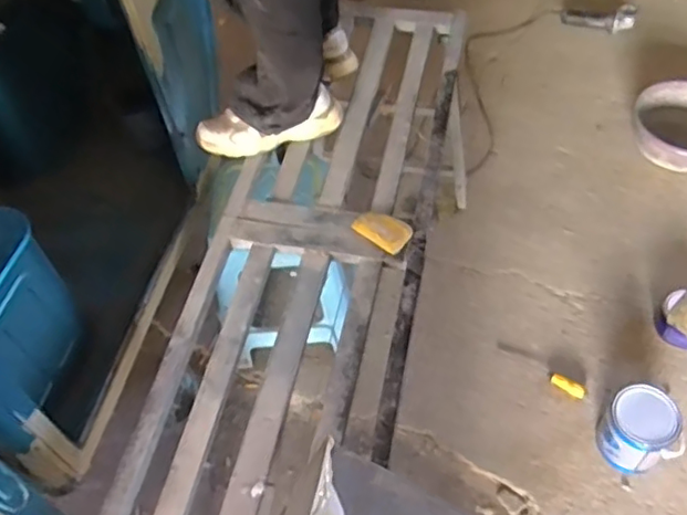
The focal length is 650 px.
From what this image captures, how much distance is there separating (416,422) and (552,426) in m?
0.356

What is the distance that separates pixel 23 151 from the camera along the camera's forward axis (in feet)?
5.291

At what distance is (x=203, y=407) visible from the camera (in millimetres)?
980

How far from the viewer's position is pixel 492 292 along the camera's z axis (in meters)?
1.889

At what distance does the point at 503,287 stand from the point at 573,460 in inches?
20.42

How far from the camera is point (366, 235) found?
1.144 metres

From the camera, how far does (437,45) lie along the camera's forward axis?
1.578 meters

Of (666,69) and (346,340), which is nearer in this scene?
(346,340)

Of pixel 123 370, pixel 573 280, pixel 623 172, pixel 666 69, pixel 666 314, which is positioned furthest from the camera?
pixel 666 69

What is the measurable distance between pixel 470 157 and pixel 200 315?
148.6cm

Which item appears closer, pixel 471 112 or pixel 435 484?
pixel 435 484

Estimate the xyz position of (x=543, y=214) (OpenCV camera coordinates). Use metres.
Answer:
(0.637, -0.135, 2.031)

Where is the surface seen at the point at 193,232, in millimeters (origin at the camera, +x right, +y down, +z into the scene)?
(-355, -59, 1544)

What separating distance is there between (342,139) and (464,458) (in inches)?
34.74

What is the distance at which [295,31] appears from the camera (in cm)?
112.9

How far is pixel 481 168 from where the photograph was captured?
228.2 centimetres

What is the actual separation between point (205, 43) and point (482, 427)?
3.915 feet

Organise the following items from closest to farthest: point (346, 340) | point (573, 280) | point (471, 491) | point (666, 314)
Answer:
point (346, 340) → point (471, 491) → point (666, 314) → point (573, 280)

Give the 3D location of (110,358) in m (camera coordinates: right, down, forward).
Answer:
(-0.491, 0.213, 1.385)

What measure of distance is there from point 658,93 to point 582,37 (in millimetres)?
562

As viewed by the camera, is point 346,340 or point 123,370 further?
point 123,370

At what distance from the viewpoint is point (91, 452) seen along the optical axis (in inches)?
48.85

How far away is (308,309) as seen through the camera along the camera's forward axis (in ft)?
3.453
